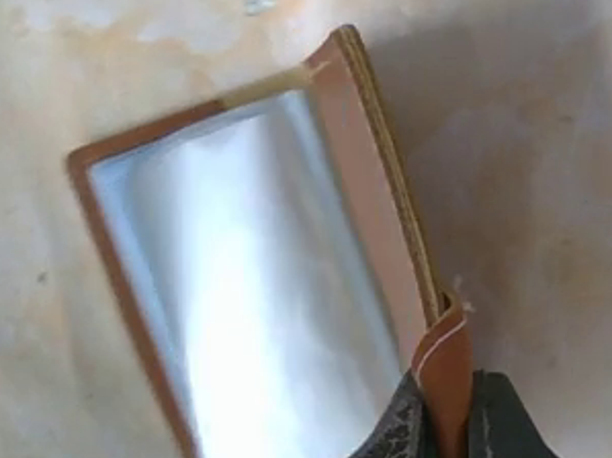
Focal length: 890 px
depth to pixel x=132, y=336 (m):
0.26
depth to pixel x=121, y=131 (m):
0.24
depth to pixel x=606, y=285 (m):
0.17
depth to pixel x=582, y=258 (m):
0.17
depth to pixel x=70, y=268 (m):
0.27
